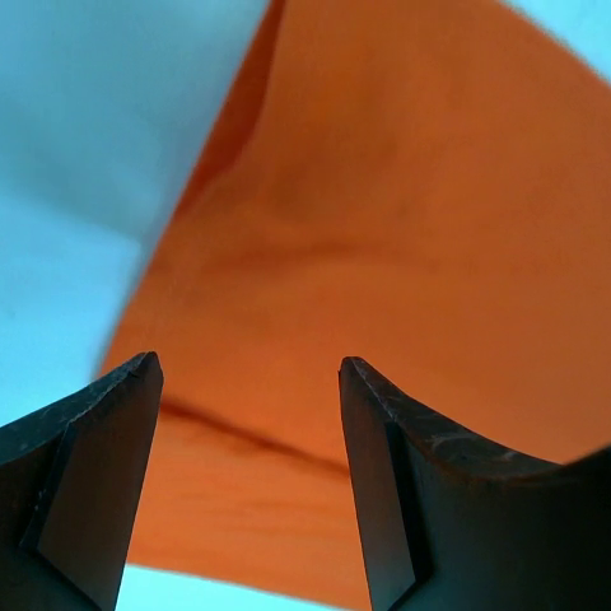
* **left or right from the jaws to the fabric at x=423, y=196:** right
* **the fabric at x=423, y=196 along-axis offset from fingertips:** 6 cm
